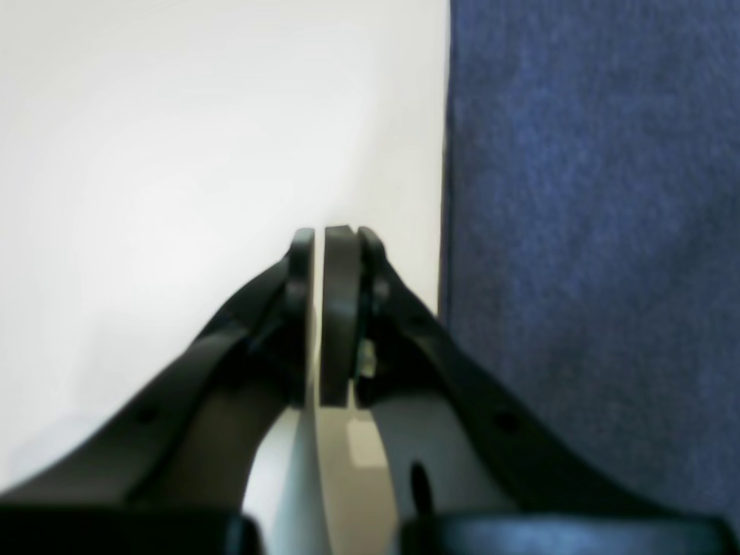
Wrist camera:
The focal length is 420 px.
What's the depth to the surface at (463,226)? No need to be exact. 15 cm
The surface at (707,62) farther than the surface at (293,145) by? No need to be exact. 3 cm
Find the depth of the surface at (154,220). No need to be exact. 14 cm
